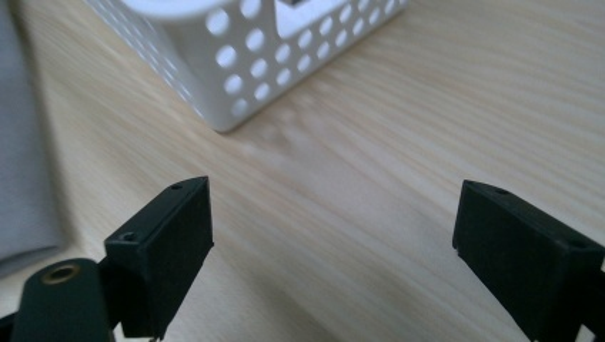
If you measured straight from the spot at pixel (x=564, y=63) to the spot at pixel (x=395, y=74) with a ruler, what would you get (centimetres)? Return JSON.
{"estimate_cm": 9.9}
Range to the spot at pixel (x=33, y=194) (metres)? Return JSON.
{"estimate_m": 0.130}
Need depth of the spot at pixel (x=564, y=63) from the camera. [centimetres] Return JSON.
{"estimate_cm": 17.9}
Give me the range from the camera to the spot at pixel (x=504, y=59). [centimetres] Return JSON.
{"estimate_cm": 18.2}
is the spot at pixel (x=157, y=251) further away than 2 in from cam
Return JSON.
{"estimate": true}
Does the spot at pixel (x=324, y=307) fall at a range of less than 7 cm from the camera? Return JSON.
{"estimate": false}
